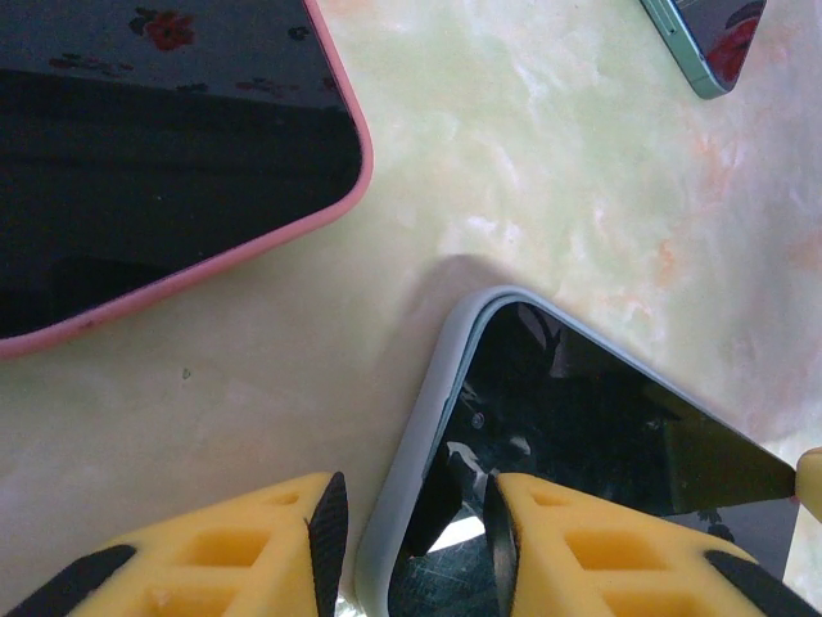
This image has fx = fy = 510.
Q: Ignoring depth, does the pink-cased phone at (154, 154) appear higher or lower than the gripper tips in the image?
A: The pink-cased phone at (154, 154) is higher in the image.
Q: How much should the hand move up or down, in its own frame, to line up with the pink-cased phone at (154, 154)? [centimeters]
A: It's 5.6 centimeters up.
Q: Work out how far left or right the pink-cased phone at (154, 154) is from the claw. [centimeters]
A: Maybe 3.9 centimeters to the left.
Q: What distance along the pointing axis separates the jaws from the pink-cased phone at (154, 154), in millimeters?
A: 6 millimeters along the approach axis.
